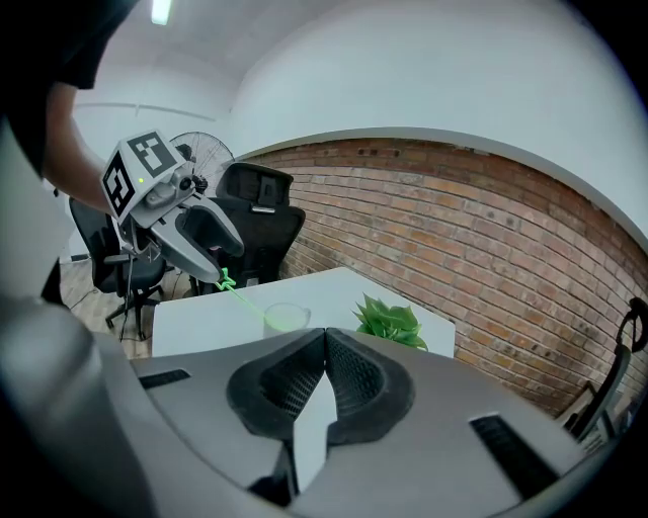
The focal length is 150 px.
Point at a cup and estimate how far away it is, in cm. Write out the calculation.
Position in the image: (288, 319)
Endpoints: (263, 317), (310, 317)
Apparent size = 310 − 263 = 47 px
Real size ≈ 9.0 cm
Depth = focal length × real size ÷ apparent size = 150 × 9.0 ÷ 47 = 28.7 cm
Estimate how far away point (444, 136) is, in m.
0.386
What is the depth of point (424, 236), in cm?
57.8
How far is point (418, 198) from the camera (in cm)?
57.3
